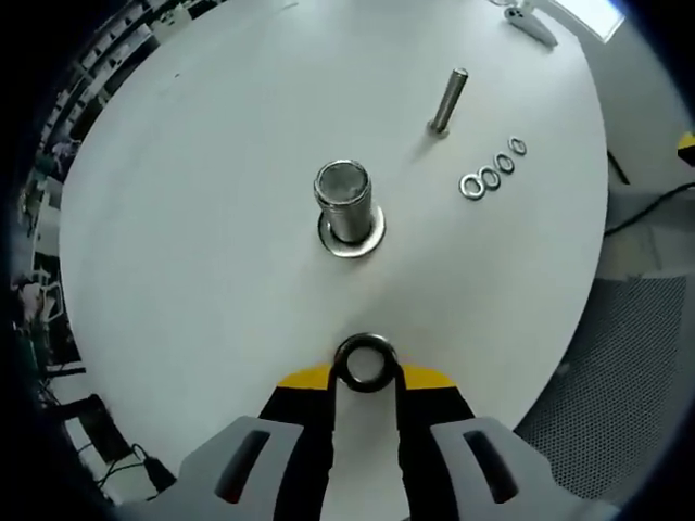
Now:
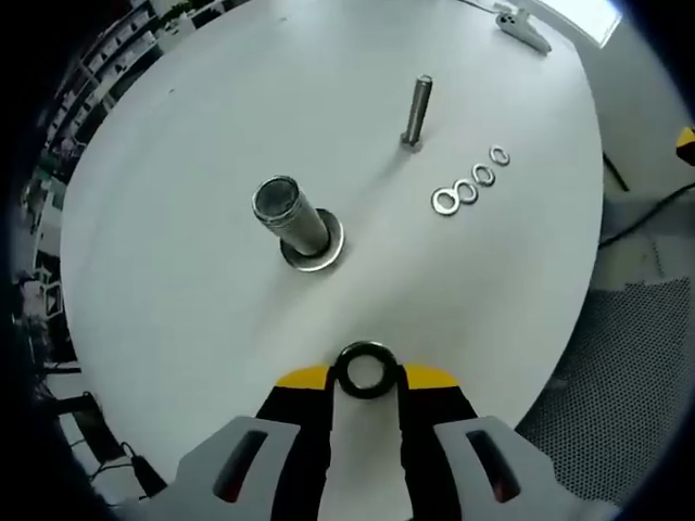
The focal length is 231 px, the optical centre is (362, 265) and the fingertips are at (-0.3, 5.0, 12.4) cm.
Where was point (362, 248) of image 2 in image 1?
[398, 233]
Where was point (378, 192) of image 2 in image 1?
[409, 177]
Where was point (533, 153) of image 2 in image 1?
[547, 145]
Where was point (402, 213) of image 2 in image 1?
[433, 197]
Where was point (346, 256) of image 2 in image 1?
[383, 242]
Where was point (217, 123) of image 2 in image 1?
[231, 111]
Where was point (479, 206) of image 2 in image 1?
[501, 193]
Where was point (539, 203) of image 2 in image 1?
[552, 192]
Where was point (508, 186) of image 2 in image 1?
[526, 175]
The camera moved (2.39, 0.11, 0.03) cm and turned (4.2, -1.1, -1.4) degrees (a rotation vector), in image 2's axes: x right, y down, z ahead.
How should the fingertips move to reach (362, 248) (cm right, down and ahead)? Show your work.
Same point in image 1: (398, 233)
Lens distortion: small
Corrected for the turn = (398, 233) rotated by (-4.2, 1.1, 1.4) degrees = (403, 251)
Parallax in x = 403 - 362 = 41 px
Pixels from centre = 403 - 362 = 41 px
Depth = (focal length * move right - pixels from centre * move ahead) / parallax = (231 * 2.39 - 41 * 0.03) / 41 = (552.09 - 1.23) / 41 = 550.86 / 41 = 13.4 cm
Right of the camera = (x - centre x) * depth / focal length = (362 - 362) * 13.4 / 231 = 0.0 cm
Down from the camera = (y - centre y) * depth / focal length = (248 - 265) * 13.4 / 231 = -1.0 cm
Offset = (right, down, depth) - fingertips = (0.0, -1.0, 13.4) - (-0.3, 5.0, 12.4) = (0.3, -6.0, 1.0) cm
Would closing now pinch that exact spot? no
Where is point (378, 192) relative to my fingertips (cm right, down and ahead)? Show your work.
Same point in image 1: (409, 177)
Lens distortion: too large to triangulate
Estimated depth: about 14.0 cm
Right of the camera: about 1.0 cm
Down from the camera: about -4.6 cm
Offset = (right, down, depth) - fingertips = (1.0, -4.6, 14.0) - (-0.3, 5.0, 12.4) = (1.3, -9.6, 1.6) cm
Would closing now pinch that exact spot? no
